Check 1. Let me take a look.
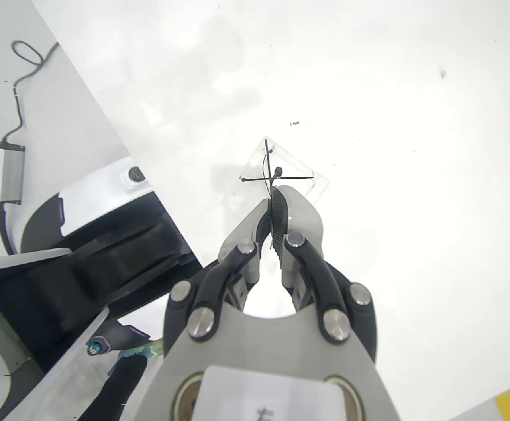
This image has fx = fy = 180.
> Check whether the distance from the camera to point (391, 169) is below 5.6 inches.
Nope
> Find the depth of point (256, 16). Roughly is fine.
9 inches
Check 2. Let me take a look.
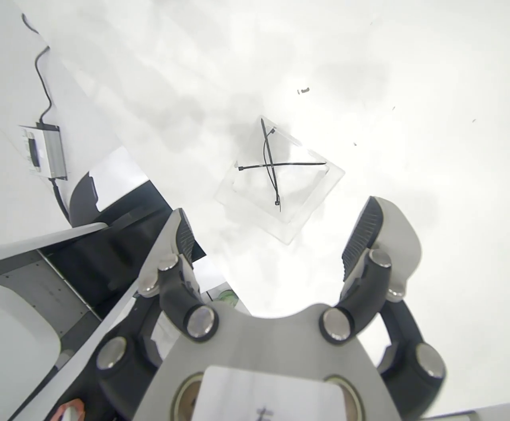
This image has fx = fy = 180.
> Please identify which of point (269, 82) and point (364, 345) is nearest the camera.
Point (269, 82)
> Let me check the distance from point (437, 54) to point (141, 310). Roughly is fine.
11 inches
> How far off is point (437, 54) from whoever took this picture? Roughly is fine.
6 inches
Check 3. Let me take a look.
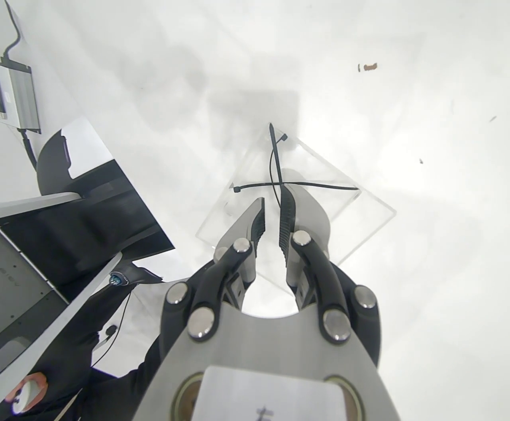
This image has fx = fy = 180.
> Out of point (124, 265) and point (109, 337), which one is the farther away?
Point (109, 337)
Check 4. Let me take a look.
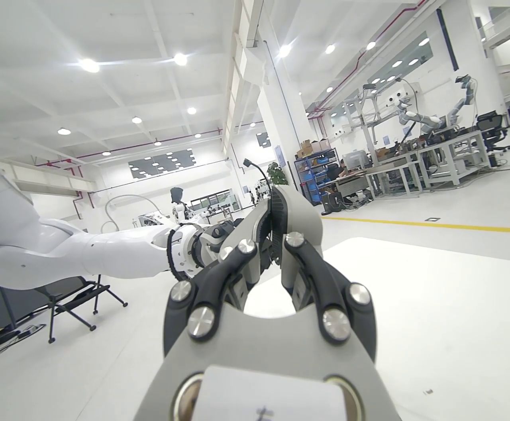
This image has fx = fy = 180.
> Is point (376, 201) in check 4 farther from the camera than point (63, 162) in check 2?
Yep
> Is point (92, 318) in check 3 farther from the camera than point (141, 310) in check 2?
Yep
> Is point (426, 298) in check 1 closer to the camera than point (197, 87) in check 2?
Nope
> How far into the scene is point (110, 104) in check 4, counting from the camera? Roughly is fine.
180 inches
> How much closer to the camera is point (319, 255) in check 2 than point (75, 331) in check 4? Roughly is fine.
86 inches
